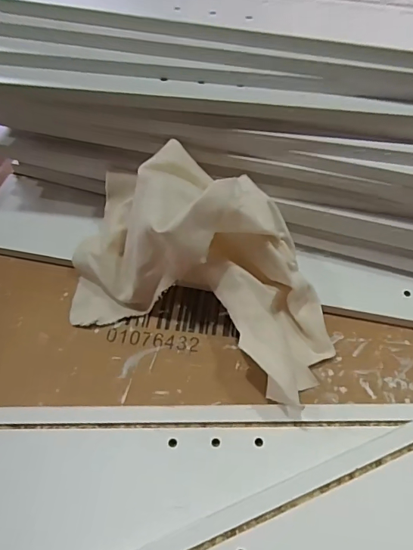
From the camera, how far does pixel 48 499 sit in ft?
0.999

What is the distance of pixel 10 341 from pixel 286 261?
9.95 inches

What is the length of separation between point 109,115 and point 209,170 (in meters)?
0.100

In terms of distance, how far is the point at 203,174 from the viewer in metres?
0.369

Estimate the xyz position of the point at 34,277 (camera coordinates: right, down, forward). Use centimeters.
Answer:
(-17.1, 0.3, 43.3)

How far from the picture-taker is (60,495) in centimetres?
30.7

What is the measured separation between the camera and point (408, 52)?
0.334 m

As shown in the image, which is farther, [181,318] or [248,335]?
[181,318]

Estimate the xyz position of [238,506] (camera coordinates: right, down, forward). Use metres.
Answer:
(0.022, 0.156, 0.293)

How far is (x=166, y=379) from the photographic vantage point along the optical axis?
367 millimetres

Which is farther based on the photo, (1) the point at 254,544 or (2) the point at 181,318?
(2) the point at 181,318

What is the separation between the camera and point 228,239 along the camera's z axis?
1.182ft

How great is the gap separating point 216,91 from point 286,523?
325mm

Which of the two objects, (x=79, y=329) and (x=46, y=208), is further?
(x=46, y=208)

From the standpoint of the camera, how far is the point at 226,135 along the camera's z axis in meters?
0.368

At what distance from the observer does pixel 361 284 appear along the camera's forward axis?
402 mm

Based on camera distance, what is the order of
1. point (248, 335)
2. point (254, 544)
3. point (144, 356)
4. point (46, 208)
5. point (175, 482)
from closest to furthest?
point (254, 544) < point (175, 482) < point (248, 335) < point (144, 356) < point (46, 208)

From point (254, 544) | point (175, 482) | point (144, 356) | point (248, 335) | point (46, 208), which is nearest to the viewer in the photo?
point (254, 544)

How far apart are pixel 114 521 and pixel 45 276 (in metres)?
0.236

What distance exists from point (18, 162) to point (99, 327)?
0.774 ft

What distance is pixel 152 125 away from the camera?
0.375 metres

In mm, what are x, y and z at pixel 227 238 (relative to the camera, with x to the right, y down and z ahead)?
(17, -30, 360)
